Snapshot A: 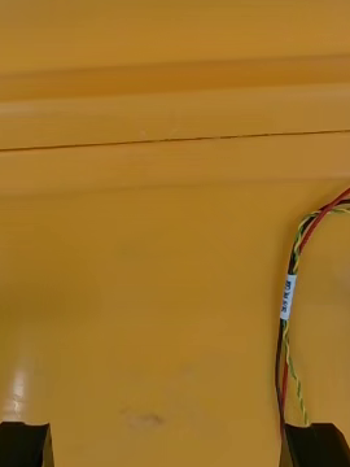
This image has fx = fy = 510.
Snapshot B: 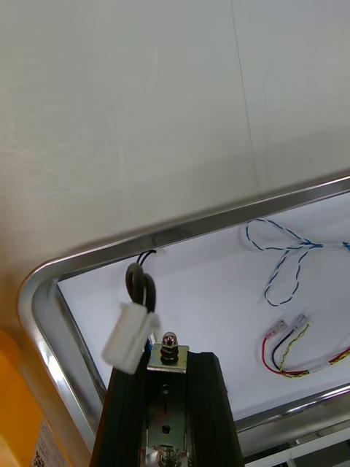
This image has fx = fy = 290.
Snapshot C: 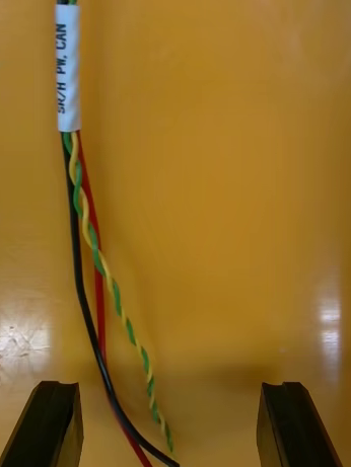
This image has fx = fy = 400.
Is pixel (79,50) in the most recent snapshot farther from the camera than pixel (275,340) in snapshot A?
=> no
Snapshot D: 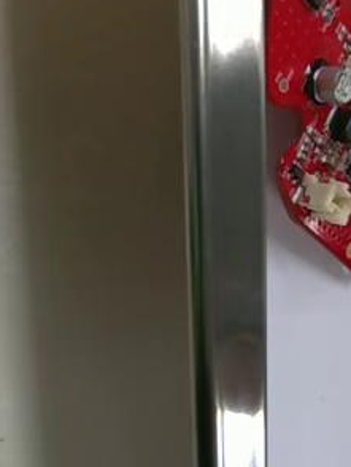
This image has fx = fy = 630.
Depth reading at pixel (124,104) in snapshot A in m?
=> 0.155
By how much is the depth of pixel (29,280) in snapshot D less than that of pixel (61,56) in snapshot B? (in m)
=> 0.043
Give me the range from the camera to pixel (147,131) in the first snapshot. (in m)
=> 0.158
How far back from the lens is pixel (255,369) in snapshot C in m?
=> 0.113
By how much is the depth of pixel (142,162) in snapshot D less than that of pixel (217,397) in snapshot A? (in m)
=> 0.133
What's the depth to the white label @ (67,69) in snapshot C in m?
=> 0.075
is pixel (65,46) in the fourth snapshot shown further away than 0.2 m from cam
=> no
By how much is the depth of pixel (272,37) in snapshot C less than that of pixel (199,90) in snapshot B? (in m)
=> 0.116
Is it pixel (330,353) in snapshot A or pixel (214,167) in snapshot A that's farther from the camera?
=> pixel (330,353) in snapshot A
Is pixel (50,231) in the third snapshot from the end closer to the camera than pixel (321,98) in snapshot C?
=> no
